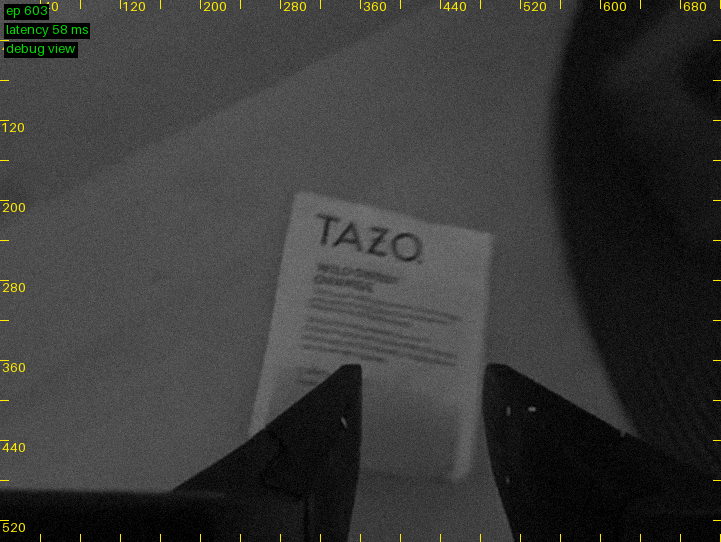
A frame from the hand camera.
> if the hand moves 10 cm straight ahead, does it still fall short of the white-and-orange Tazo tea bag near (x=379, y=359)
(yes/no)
no
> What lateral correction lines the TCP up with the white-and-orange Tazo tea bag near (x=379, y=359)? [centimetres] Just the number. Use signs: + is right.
-0.4
